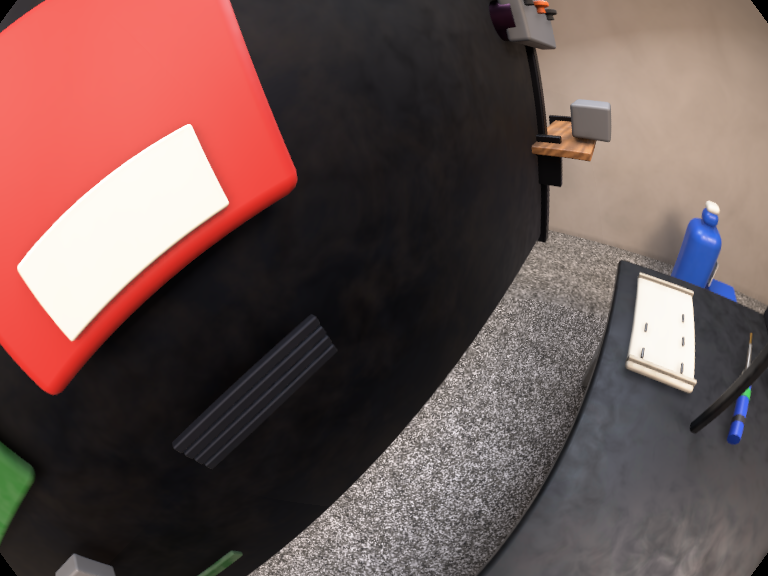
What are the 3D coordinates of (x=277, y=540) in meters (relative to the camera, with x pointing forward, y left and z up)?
(0.396, 0.227, -0.538)

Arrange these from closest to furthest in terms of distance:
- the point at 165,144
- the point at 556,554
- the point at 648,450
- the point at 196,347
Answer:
the point at 165,144 < the point at 196,347 < the point at 556,554 < the point at 648,450

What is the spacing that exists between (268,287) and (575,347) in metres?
1.518

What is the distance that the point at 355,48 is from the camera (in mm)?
250

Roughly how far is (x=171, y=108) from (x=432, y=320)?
1.687 ft

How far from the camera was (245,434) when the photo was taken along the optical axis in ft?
0.623

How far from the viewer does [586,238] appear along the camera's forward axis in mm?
1809

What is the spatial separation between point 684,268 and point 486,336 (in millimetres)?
1317

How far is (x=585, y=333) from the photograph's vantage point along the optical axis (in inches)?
49.81

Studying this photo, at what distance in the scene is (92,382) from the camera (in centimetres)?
15.1

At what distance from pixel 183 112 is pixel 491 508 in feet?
4.352

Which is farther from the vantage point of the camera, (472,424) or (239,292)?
(472,424)

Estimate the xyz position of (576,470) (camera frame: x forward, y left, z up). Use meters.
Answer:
(0.383, -0.384, -0.364)

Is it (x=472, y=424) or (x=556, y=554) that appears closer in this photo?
(x=556, y=554)

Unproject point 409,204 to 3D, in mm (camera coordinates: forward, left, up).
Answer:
(398, -37, 122)

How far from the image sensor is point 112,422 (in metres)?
0.167

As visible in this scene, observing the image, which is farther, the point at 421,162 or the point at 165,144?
the point at 421,162

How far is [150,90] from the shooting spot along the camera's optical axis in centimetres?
9.2

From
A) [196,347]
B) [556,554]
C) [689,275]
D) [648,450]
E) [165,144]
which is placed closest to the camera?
[165,144]

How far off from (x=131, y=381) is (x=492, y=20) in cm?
90.9

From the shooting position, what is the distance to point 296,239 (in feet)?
0.942

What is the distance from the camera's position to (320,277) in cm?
32.4

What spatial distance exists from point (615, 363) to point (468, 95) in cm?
69.2
